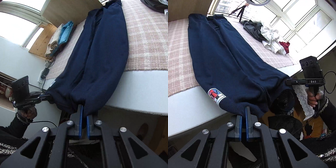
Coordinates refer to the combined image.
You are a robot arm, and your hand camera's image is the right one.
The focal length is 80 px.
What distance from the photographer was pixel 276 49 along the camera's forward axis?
514 millimetres

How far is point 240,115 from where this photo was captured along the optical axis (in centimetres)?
9.7

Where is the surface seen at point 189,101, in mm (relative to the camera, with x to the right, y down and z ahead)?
(-131, 36, 127)

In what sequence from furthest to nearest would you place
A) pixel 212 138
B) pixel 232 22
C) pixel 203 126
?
pixel 232 22, pixel 203 126, pixel 212 138

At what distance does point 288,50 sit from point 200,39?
2.241 ft

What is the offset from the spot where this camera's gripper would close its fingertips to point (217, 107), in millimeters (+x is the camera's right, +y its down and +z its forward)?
(-62, 11, 26)

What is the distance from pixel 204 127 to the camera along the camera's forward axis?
0.424ft

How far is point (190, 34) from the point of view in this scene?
190 millimetres

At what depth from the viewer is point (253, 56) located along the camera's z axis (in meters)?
0.323

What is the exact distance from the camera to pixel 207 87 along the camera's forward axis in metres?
0.142

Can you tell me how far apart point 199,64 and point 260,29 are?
489mm

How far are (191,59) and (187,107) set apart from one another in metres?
0.133

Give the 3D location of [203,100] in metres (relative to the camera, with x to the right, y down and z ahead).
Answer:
(-0.104, 0.036, 0.144)

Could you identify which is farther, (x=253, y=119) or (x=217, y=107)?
(x=217, y=107)

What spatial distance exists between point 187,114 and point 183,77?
9.0 centimetres

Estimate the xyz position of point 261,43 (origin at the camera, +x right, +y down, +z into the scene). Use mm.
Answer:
(66, -265, 475)

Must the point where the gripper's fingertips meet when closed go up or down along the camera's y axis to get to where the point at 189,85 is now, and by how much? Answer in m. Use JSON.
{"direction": "up", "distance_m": 0.037}

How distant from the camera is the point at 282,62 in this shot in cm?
50.5

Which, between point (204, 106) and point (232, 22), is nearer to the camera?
point (204, 106)

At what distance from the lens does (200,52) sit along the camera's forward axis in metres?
0.178

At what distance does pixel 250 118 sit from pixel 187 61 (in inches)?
8.36

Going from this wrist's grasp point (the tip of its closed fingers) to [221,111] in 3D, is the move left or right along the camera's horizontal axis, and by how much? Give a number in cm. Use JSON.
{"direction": "left", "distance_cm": 5.3}

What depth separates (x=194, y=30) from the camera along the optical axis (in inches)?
7.92

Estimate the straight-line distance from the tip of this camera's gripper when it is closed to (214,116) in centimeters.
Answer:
7.2

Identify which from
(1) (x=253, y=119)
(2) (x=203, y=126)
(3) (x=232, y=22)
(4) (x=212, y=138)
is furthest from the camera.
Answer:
(3) (x=232, y=22)

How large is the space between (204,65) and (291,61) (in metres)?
0.715
